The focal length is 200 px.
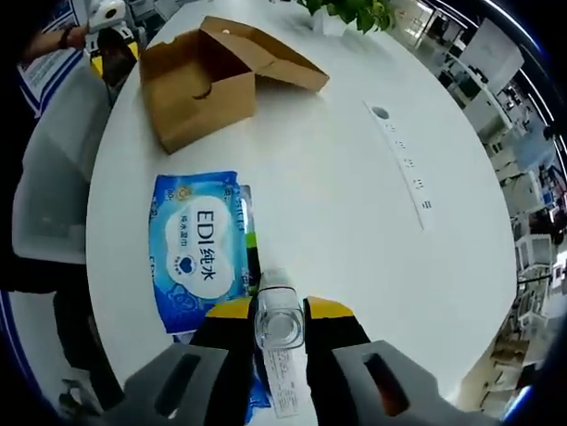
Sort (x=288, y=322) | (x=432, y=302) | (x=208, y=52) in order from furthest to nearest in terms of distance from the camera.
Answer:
(x=208, y=52), (x=432, y=302), (x=288, y=322)

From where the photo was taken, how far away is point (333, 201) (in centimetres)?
26.4

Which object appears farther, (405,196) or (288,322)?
(405,196)

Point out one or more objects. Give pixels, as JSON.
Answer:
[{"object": "small clear plastic bottle", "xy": [279, 314]}]

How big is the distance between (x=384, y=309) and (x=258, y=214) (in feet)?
0.731

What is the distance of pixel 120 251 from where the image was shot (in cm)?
20.7

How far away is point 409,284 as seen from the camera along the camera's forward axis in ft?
0.790

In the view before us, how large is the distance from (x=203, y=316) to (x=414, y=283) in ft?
0.977

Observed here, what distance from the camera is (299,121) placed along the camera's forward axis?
0.991ft

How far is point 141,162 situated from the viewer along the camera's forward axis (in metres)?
0.249

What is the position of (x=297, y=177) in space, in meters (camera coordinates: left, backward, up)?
(-0.020, -0.269, 0.049)

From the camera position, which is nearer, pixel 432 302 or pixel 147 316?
pixel 147 316

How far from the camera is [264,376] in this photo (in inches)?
5.86

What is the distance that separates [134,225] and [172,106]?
0.171 metres

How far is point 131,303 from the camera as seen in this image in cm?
18.9

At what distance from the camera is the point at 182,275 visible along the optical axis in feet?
0.582

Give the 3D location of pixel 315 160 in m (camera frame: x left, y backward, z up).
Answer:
(-0.048, -0.281, 0.079)

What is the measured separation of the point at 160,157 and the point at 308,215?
0.801 ft
